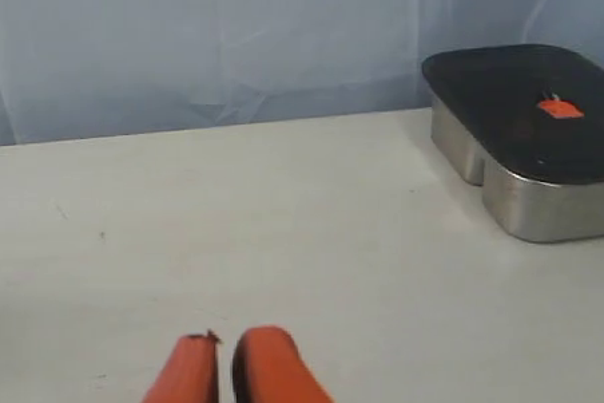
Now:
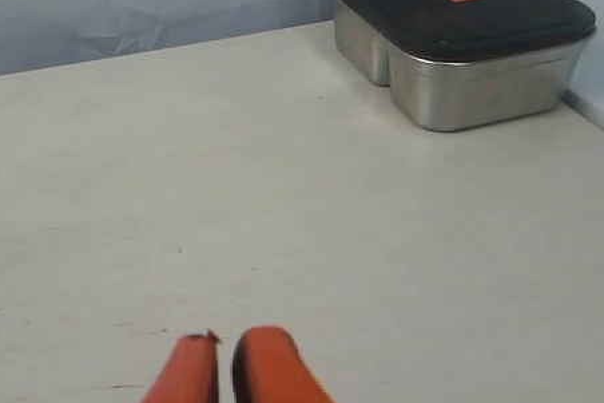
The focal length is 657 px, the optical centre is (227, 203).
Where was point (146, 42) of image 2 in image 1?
[247, 112]
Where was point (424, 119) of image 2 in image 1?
[514, 228]
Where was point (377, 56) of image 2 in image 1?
[472, 157]
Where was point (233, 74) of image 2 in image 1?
[328, 156]
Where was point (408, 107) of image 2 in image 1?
[499, 214]
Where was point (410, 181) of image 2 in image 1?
[495, 292]
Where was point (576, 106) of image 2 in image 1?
out of view
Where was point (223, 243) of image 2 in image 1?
[309, 334]
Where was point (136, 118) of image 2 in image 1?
[235, 194]
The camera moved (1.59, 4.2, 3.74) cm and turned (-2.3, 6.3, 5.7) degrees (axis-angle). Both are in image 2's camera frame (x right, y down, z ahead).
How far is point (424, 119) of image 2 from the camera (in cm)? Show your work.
Match in image 1: (514, 228)
Lens distortion: small
With the camera's turn undone = (514, 228) rotated by (2.3, -6.3, -5.7) degrees = (431, 177)
Parallax in y = 177 - 119 = 58 px
Pixels from centre = 177 - 203 = -26 px
Depth = (focal length * move down - pixels from centre * move ahead) / parallax = (657 * 4.2 - (-26) * 3.74) / 58 = (2759.4 - (-97.24)) / 58 = 2856.64 / 58 = 49.3 cm
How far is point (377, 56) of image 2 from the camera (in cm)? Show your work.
Match in image 1: (472, 157)
Lens distortion: small
With the camera's turn undone = (472, 157) rotated by (2.3, -6.3, -5.7) degrees = (387, 112)
Parallax in y = 112 - 56 = 56 px
Pixels from centre = 112 - 203 = -91 px
Depth = (focal length * move down - pixels from centre * move ahead) / parallax = (657 * 4.2 - (-91) * 3.74) / 56 = (2759.4 - (-340.34)) / 56 = 3099.74 / 56 = 55.4 cm
